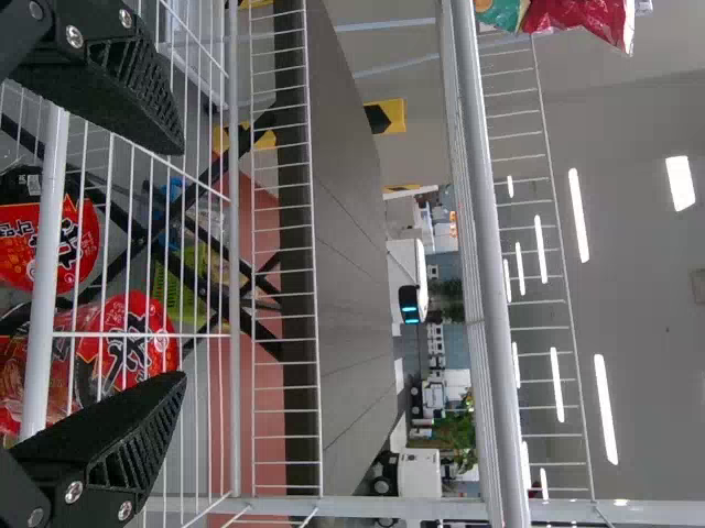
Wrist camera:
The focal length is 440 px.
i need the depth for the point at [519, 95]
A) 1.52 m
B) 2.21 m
A
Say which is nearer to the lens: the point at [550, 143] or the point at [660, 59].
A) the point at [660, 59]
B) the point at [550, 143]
A
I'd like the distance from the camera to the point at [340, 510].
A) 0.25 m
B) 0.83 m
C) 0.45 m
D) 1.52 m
C
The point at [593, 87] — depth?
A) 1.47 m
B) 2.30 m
A
